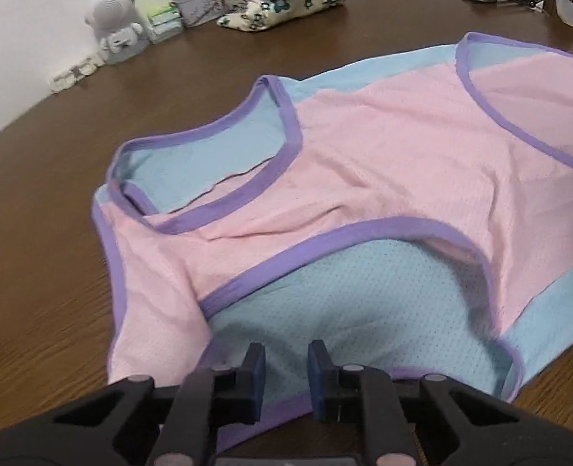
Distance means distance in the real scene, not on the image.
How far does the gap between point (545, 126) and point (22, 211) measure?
47.2 cm

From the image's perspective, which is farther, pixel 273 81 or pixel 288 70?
pixel 288 70

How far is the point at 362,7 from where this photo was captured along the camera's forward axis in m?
0.466

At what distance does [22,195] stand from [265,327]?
12.85 inches

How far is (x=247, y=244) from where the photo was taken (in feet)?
0.681

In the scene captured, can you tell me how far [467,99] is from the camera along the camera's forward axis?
0.873ft

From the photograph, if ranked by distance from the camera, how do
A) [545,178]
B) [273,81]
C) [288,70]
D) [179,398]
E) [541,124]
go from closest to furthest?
[179,398]
[545,178]
[541,124]
[273,81]
[288,70]

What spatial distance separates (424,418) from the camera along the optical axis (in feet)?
0.267

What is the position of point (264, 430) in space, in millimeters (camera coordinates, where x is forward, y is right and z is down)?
(147, -9, 84)

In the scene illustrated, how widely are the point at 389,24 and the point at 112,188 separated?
1.219 ft

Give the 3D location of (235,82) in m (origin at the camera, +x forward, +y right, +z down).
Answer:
(0.362, -0.051, -0.153)

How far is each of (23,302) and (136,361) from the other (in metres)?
0.139

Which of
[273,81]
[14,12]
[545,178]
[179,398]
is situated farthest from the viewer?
[14,12]

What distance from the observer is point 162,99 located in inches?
14.90

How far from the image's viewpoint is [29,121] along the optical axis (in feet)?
1.615

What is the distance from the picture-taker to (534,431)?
56 millimetres

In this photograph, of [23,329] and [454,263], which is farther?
[23,329]

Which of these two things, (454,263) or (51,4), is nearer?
(454,263)

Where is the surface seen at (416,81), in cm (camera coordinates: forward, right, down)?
(28.9, 10.8, -12.9)

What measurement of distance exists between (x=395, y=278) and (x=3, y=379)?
25.7 centimetres

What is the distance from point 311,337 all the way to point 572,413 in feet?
0.427

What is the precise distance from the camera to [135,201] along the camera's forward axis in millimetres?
252

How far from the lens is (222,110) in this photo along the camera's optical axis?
32.8cm
